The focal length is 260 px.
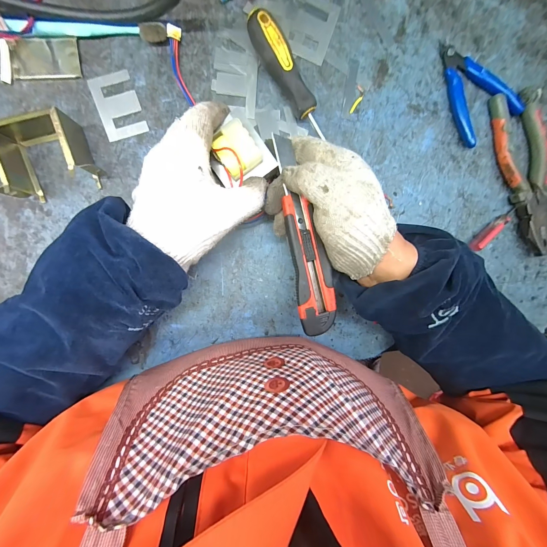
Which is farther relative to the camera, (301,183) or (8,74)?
(8,74)

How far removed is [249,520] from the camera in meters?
0.115

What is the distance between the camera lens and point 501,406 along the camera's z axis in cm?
21.8

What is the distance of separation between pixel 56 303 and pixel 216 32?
1.040 feet

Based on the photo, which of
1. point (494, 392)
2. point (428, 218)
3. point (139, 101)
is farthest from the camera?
point (428, 218)

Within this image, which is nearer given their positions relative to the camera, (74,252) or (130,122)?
(74,252)

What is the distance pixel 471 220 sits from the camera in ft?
1.073

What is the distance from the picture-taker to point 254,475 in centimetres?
15.6

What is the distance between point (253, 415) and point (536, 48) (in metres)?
0.514

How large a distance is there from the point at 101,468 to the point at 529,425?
0.312 metres

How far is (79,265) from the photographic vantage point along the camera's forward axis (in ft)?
0.665

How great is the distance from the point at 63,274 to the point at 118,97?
208 millimetres

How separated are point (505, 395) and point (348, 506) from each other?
189 millimetres

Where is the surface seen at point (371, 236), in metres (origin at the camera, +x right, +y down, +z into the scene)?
(0.082, -0.031, 0.219)

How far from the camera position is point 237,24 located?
28.6 centimetres

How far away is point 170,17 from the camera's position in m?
0.279

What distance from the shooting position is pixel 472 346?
0.244 m

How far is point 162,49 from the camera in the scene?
0.283m

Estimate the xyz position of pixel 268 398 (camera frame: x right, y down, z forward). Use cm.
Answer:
(-0.3, 8.0, 16.7)

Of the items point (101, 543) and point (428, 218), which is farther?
point (428, 218)

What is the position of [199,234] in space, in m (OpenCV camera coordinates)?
(-0.063, -0.033, 0.224)

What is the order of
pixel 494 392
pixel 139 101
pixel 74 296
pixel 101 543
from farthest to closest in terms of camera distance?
1. pixel 139 101
2. pixel 494 392
3. pixel 74 296
4. pixel 101 543

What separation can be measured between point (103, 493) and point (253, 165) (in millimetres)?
260
